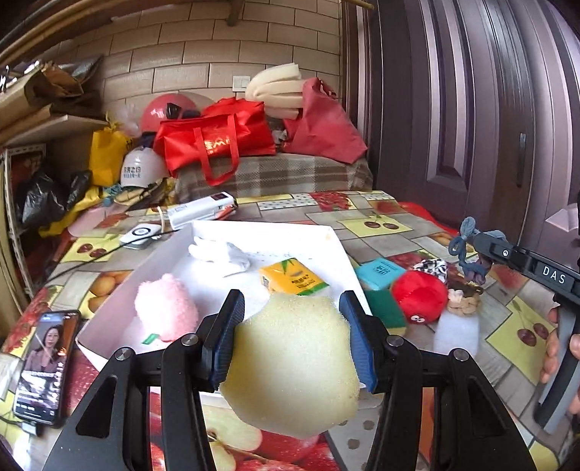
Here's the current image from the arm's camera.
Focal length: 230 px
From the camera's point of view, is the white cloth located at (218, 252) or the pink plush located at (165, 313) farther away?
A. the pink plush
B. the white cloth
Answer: B
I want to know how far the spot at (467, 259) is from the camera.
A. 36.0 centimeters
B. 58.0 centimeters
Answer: A
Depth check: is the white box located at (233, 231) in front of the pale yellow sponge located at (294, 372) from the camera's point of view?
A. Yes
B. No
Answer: B
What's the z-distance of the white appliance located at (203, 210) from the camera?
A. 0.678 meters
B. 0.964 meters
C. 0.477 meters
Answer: C
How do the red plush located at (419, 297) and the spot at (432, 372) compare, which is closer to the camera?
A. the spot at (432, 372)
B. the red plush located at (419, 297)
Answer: A
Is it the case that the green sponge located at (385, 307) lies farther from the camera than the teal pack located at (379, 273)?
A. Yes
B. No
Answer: B
